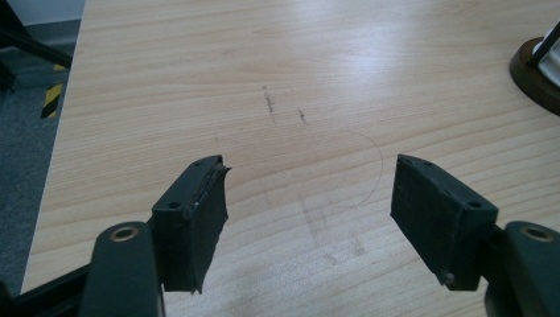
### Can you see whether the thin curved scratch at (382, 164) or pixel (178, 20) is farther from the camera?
pixel (178, 20)

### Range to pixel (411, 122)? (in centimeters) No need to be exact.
~21 cm

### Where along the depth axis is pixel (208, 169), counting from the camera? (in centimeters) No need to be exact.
~9 cm

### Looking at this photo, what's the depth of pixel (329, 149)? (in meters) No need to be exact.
~0.19 m

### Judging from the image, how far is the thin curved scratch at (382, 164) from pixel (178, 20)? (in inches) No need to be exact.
~10 in

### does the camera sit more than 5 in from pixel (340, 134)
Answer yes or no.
yes

